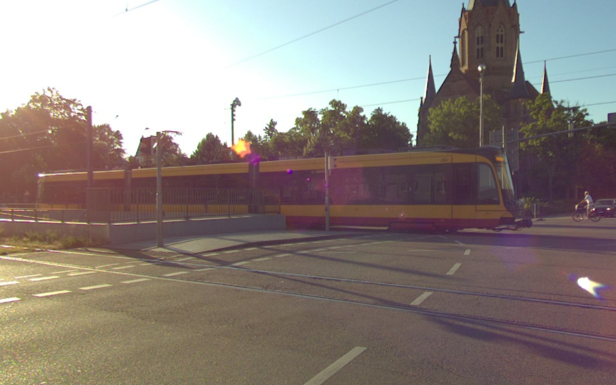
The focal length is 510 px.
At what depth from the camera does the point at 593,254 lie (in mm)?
11617

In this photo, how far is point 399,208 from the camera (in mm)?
20447

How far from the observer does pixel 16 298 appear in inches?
332

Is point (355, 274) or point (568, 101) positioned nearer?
point (355, 274)

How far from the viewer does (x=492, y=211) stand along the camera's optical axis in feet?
59.4

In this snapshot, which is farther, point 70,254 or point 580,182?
point 580,182

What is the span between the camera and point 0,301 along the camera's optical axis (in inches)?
318

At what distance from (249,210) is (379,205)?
781 cm

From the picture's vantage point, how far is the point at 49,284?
9580 millimetres

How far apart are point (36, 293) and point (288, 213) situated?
15920 millimetres

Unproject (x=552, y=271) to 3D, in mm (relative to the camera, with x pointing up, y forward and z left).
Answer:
(-1422, 8954, -4543)

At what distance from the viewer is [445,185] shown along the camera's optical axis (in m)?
21.7

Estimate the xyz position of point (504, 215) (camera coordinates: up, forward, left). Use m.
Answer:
(-0.80, 17.90, -7.24)

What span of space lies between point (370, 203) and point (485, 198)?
5.01 metres

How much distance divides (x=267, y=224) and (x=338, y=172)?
3797mm

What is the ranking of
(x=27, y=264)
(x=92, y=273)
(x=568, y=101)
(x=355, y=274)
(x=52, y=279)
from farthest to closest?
(x=568, y=101) → (x=27, y=264) → (x=92, y=273) → (x=52, y=279) → (x=355, y=274)

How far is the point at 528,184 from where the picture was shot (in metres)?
19.1

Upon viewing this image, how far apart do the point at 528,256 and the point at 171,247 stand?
993 centimetres

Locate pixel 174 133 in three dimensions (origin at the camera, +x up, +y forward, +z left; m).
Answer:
(3.42, 31.55, 7.95)

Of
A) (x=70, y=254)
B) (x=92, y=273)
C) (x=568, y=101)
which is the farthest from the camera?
(x=568, y=101)

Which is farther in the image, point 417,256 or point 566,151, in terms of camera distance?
point 566,151

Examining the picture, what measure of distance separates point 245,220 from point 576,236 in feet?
42.5

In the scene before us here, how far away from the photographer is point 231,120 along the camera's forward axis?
5863cm
